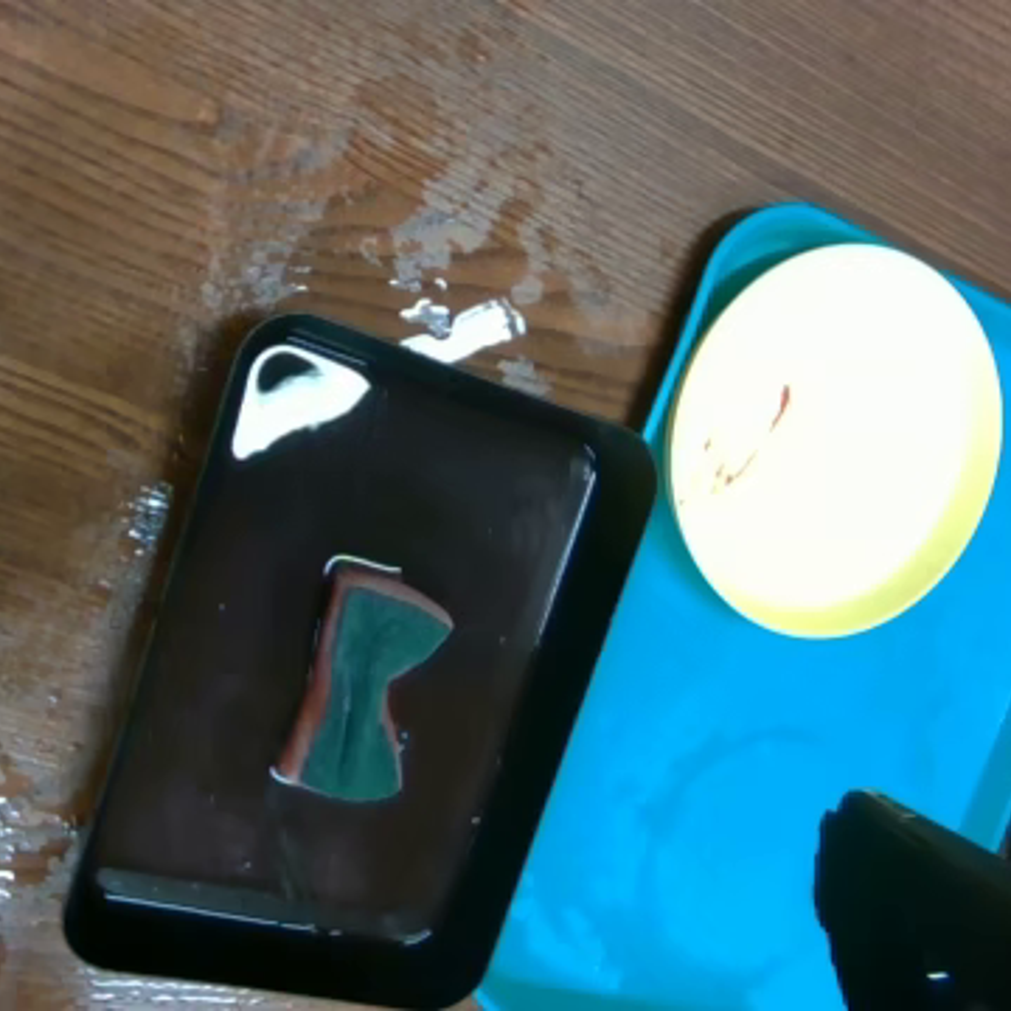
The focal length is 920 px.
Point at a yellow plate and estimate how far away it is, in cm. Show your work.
Pixel: (835, 425)
Edges: (835, 245), (835, 636)
Size in pixels = 636 − 245 = 391 px
Real size ≈ 19.2 cm
Depth = focal length × real size / size in pixels = 920 × 19.2 / 391 = 45.2 cm
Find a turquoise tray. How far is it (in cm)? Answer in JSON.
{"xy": [742, 720], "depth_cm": 46.6}
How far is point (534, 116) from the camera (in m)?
0.39
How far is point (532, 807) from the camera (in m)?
0.41
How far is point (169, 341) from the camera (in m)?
0.37
